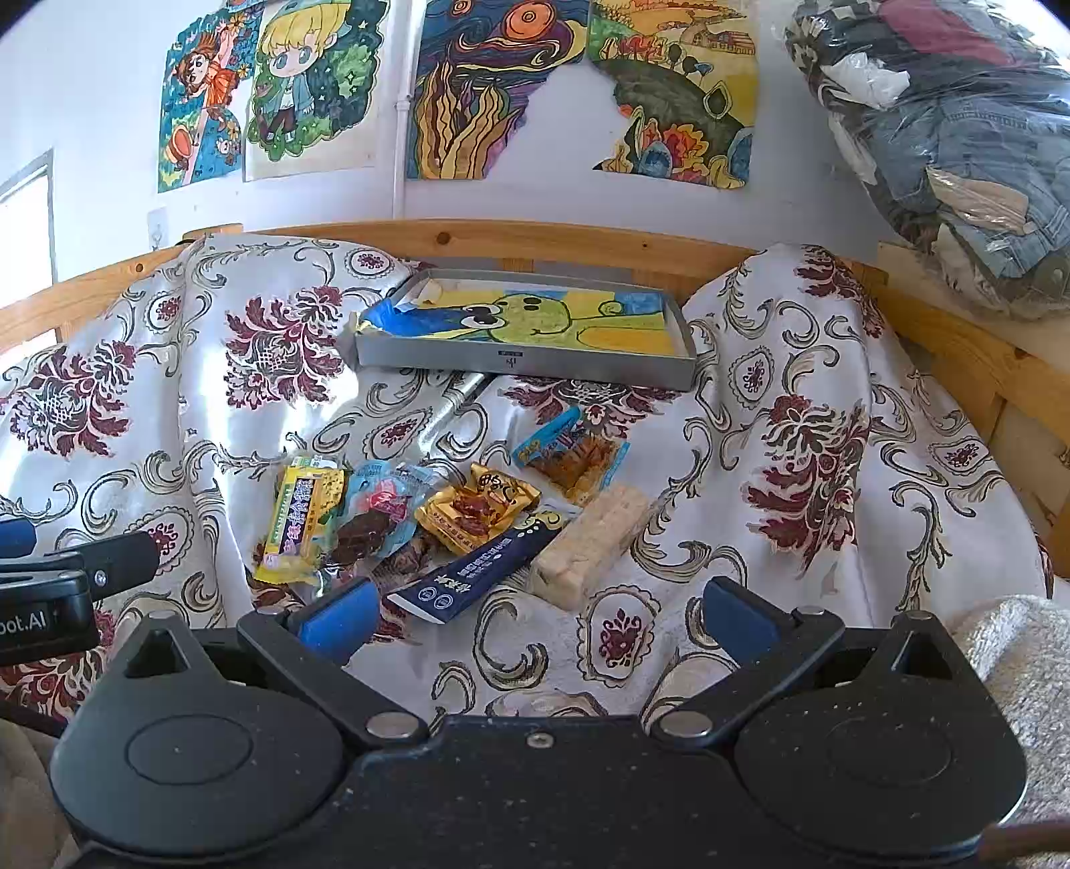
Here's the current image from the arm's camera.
| camera depth of the pale wafer block | 12.8 inches. |
| the gold packet located at (466, 517) z-depth | 15.1 inches. |
| the pale wafer block real width | 1.6 inches. |
